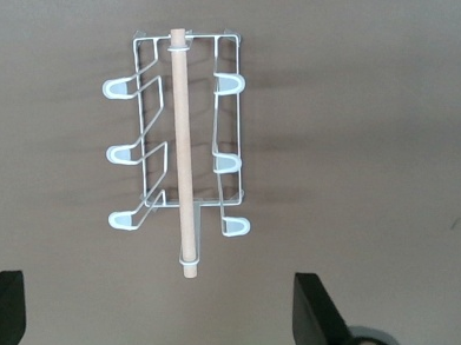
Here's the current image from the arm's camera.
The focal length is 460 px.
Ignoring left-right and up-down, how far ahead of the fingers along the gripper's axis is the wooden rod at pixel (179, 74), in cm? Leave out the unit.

26.1

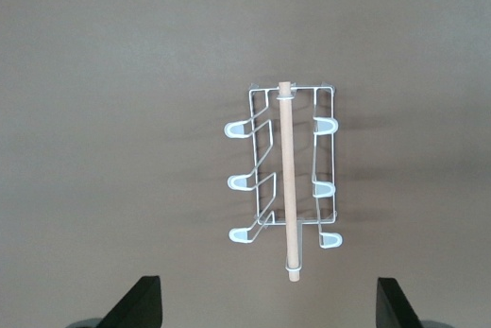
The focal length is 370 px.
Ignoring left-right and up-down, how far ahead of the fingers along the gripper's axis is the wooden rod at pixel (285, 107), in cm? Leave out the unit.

26.1

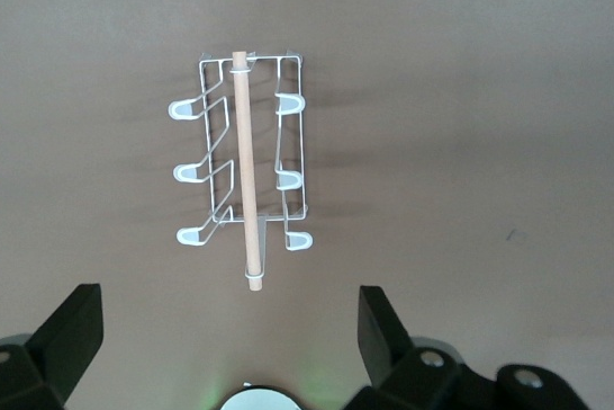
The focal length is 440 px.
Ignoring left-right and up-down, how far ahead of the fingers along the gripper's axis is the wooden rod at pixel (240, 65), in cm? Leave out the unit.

25.2

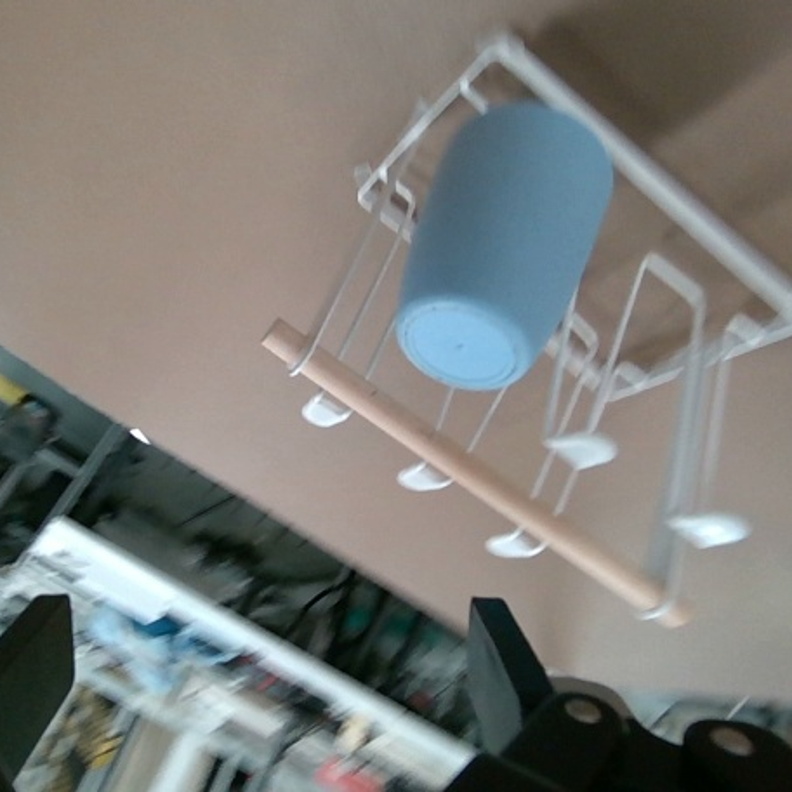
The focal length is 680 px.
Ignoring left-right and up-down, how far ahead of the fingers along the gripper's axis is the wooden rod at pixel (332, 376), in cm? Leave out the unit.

12.5

